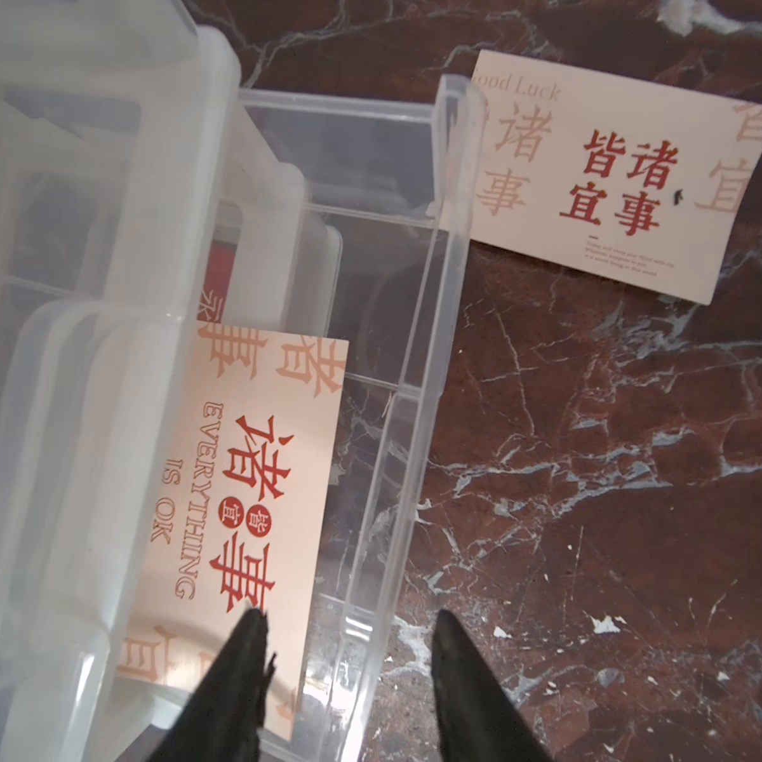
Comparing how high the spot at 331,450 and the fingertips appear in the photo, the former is higher.
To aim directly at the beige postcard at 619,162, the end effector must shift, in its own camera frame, up.
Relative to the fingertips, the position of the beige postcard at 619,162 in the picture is higher.
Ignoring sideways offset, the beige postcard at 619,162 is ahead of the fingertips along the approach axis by 18.4 cm.
